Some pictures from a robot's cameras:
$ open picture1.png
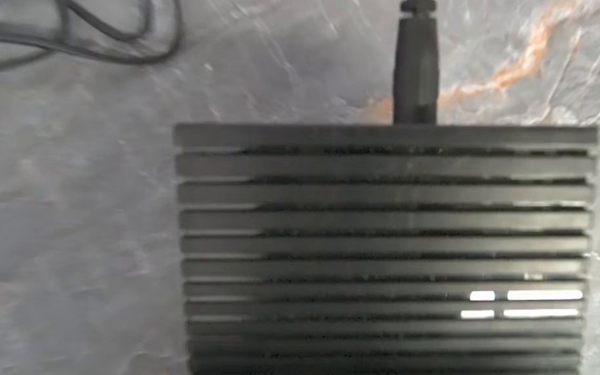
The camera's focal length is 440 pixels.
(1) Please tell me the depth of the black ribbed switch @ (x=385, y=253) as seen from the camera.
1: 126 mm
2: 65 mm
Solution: 2: 65 mm
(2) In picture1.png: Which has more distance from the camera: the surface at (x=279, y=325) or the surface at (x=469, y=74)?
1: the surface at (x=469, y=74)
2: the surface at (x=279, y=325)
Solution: 1: the surface at (x=469, y=74)
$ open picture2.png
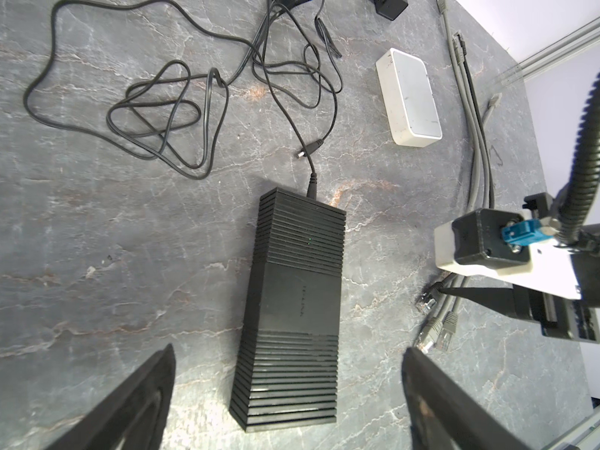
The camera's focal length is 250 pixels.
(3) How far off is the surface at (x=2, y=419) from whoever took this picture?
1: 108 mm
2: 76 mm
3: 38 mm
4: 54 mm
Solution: 1: 108 mm
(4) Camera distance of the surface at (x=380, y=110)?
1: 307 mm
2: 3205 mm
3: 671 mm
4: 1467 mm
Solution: 1: 307 mm
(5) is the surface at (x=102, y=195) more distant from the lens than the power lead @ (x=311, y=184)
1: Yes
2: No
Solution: 2: No
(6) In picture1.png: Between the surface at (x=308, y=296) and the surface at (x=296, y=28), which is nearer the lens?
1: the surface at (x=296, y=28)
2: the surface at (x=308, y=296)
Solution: 2: the surface at (x=308, y=296)
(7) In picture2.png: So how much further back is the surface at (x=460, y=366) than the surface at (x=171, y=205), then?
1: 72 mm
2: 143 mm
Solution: 2: 143 mm
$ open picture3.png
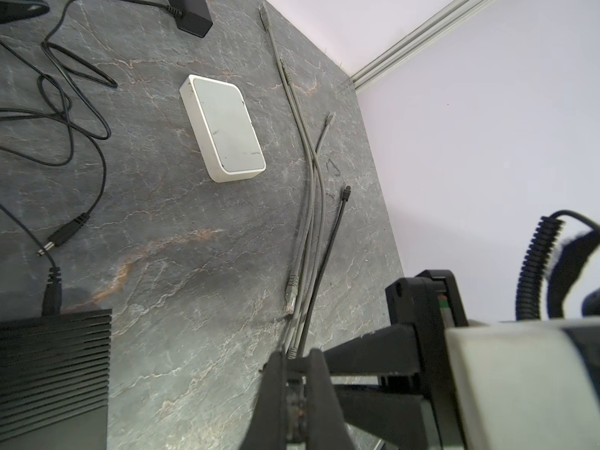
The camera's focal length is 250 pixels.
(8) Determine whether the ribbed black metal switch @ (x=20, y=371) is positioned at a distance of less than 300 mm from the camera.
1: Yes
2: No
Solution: 1: Yes
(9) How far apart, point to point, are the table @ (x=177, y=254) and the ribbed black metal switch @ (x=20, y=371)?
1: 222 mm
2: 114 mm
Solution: 2: 114 mm
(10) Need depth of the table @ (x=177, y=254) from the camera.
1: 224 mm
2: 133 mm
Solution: 1: 224 mm
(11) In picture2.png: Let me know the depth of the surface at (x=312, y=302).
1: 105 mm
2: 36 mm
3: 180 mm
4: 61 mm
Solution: 3: 180 mm
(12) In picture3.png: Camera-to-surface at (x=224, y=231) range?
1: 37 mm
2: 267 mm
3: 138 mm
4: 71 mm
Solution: 2: 267 mm
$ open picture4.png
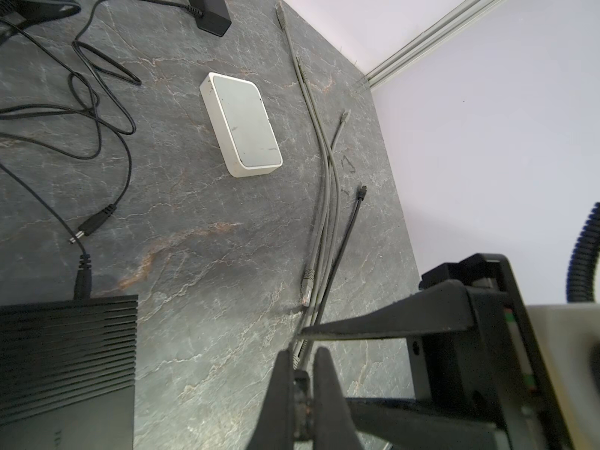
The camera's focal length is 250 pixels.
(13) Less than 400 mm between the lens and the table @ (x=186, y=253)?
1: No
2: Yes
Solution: 2: Yes
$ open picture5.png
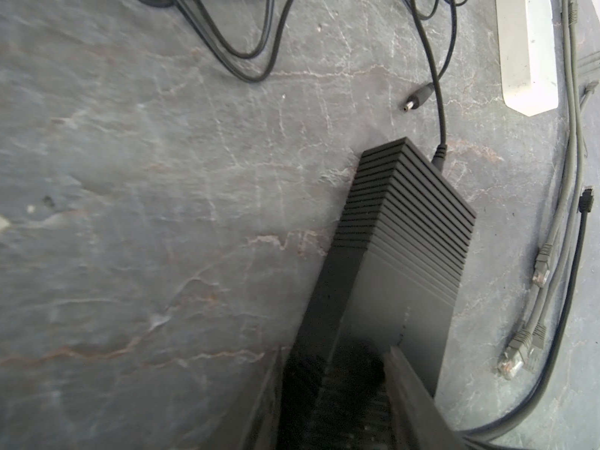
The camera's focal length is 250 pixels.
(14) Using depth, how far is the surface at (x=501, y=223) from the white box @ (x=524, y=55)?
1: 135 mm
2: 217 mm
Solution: 1: 135 mm
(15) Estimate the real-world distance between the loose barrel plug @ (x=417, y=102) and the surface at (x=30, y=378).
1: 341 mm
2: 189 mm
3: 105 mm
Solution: 2: 189 mm
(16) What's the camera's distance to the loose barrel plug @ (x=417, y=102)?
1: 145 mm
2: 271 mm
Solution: 1: 145 mm
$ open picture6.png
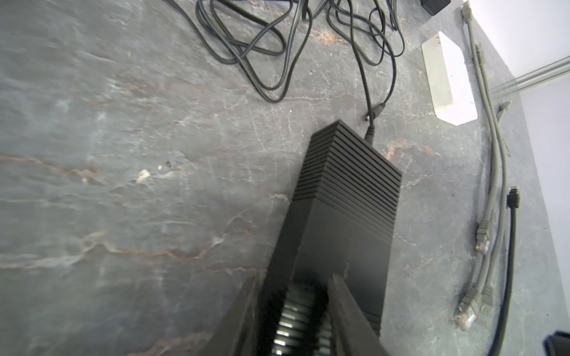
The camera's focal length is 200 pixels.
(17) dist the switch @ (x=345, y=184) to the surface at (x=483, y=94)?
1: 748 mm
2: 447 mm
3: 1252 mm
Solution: 2: 447 mm
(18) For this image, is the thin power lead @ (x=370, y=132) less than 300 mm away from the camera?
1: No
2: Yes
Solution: 2: Yes
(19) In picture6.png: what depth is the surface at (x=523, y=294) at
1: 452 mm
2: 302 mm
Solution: 2: 302 mm
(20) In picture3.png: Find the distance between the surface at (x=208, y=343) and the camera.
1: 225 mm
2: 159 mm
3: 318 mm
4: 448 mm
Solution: 1: 225 mm
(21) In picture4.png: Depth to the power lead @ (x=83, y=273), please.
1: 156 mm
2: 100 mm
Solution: 1: 156 mm
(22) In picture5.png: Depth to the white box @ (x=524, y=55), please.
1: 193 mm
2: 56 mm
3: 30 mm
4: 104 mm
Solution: 1: 193 mm
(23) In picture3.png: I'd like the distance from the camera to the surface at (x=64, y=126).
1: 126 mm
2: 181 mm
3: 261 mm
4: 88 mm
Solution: 2: 181 mm
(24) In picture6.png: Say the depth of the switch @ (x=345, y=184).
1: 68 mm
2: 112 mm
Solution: 2: 112 mm
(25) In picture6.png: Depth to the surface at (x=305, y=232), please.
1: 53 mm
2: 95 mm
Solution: 2: 95 mm
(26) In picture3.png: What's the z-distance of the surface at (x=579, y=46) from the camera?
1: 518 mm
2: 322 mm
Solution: 1: 518 mm
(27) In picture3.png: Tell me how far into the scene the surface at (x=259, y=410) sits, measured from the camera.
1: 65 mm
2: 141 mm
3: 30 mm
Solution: 1: 65 mm
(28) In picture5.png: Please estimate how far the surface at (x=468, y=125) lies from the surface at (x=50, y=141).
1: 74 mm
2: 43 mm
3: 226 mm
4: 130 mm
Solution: 3: 226 mm
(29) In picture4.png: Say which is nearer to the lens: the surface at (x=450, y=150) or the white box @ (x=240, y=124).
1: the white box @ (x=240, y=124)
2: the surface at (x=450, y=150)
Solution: 1: the white box @ (x=240, y=124)
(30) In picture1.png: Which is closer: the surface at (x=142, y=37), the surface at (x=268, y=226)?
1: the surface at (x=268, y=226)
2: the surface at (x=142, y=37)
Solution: 1: the surface at (x=268, y=226)
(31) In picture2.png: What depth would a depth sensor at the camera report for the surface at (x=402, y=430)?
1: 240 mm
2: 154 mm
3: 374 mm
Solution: 1: 240 mm
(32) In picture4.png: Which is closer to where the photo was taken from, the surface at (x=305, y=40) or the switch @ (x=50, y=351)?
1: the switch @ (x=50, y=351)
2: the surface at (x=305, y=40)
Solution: 1: the switch @ (x=50, y=351)
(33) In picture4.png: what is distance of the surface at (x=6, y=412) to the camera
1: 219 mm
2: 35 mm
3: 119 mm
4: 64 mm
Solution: 3: 119 mm
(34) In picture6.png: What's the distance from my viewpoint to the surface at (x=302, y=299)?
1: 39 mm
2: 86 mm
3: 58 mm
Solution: 2: 86 mm
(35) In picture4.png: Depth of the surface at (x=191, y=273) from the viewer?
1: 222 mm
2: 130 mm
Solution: 1: 222 mm
